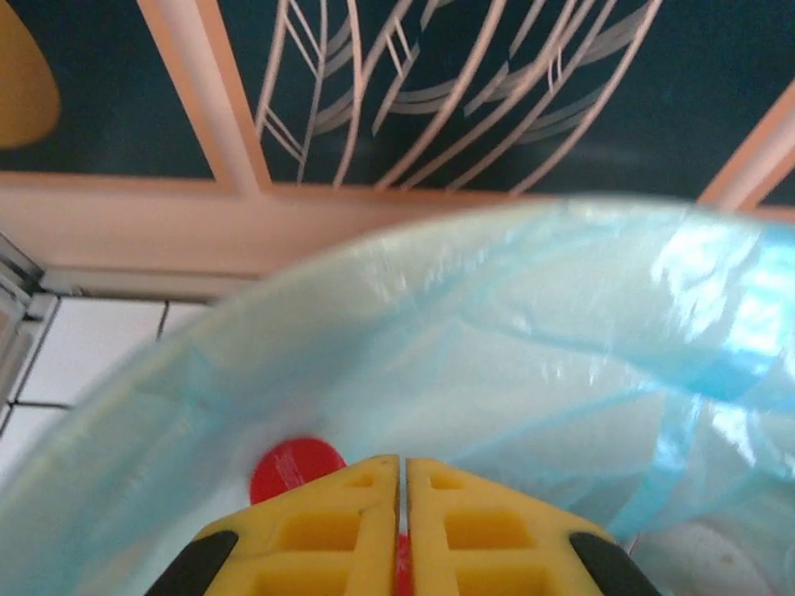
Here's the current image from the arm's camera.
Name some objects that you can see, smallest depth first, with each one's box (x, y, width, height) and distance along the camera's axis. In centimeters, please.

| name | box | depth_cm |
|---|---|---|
| blue plastic bag | [0, 200, 795, 396] | 14.0 |
| red round object | [250, 437, 95, 67] | 14.5 |

